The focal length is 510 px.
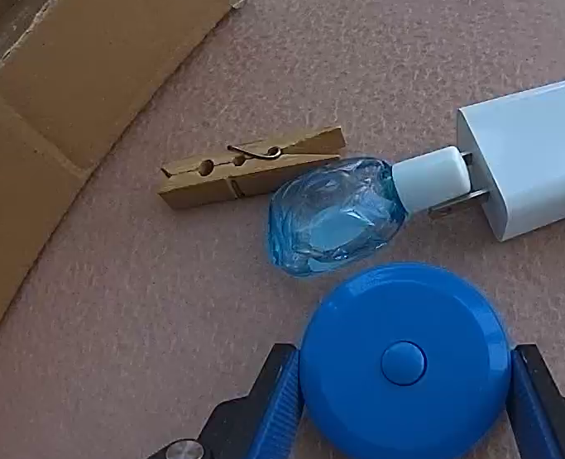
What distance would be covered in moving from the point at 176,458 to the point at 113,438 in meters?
0.076

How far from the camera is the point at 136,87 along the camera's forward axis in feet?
0.575

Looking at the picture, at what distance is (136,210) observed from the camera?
17.1cm

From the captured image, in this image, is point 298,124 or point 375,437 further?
point 298,124

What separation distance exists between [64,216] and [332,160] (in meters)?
0.103

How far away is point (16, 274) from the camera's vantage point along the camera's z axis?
167 mm

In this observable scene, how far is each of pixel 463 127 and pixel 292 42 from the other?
0.083 metres

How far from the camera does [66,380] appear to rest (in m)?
0.154

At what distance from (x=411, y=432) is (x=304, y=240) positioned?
0.056 metres

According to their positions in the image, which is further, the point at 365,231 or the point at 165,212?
the point at 165,212

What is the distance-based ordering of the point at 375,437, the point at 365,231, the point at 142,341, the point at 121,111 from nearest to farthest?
the point at 375,437
the point at 365,231
the point at 142,341
the point at 121,111

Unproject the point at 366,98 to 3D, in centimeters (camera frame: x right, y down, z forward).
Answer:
(2.7, -4.3, 16.3)

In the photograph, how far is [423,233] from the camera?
13.9 cm

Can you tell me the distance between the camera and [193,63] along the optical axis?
192 millimetres

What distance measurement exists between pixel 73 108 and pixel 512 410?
15.4cm

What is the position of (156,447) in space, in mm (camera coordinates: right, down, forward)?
(-39, 62, 137)

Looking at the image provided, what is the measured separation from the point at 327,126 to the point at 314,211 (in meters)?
0.042

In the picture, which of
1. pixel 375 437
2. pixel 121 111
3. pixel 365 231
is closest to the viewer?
pixel 375 437

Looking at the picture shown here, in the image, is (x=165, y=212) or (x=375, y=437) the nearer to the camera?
(x=375, y=437)

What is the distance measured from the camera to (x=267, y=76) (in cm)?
17.9

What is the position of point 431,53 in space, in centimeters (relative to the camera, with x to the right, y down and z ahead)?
(5.0, -6.1, 16.4)

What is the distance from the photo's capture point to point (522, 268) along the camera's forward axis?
0.127 m

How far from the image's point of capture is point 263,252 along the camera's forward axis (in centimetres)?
15.1
